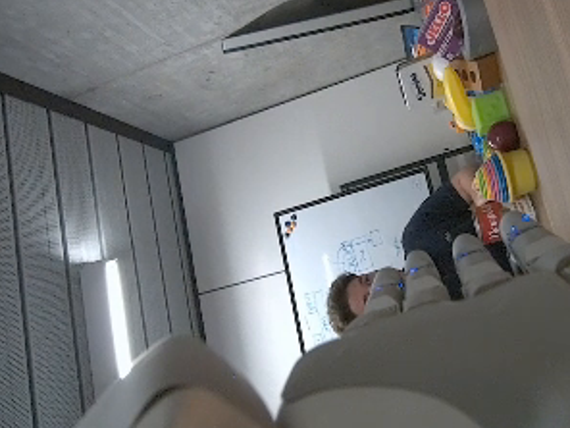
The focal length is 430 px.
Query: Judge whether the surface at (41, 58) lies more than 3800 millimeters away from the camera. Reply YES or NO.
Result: NO
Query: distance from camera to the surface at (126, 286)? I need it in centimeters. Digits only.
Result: 205.2
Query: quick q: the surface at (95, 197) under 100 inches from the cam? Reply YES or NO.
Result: YES
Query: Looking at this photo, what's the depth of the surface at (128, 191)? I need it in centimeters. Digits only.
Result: 220.8
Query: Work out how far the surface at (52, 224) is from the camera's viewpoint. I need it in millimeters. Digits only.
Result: 1771
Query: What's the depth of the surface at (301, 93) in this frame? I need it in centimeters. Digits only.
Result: 241.5
